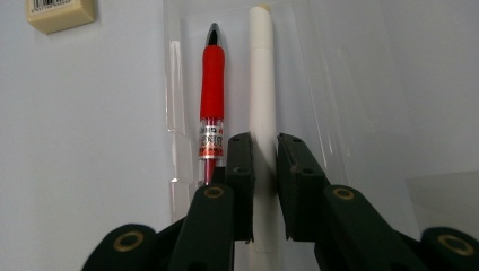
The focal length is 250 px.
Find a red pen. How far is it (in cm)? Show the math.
Pixel: (211, 110)
Endpoints: (202, 103), (223, 103)
Span in pixels = 223 - 202 = 21 px
True span ≈ 1.0 cm
Depth = focal length · true span / span in pixels = 250 · 1.0 / 21 = 11.9 cm
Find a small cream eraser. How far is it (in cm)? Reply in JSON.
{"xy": [53, 15], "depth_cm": 13.8}
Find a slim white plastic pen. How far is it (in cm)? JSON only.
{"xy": [264, 245], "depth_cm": 8.3}
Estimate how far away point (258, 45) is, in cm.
10.3
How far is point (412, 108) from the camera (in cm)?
12.1
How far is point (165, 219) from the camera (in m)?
0.119
